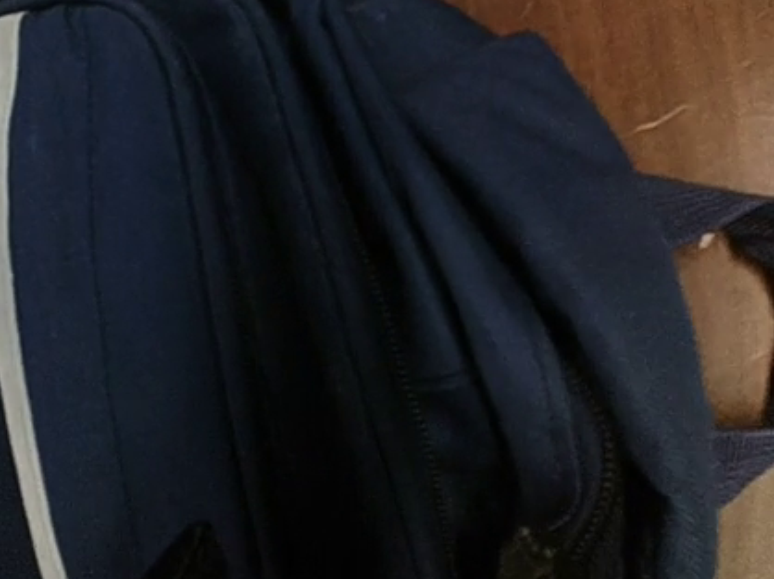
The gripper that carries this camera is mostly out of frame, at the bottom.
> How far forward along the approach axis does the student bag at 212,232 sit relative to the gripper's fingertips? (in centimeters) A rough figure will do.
4 centimeters.
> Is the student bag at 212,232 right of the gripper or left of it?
Left.
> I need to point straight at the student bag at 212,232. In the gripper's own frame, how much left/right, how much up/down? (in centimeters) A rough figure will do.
Left by 3 centimeters; up by 4 centimeters.
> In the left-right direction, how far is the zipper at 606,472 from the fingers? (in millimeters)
Right by 39 millimeters.
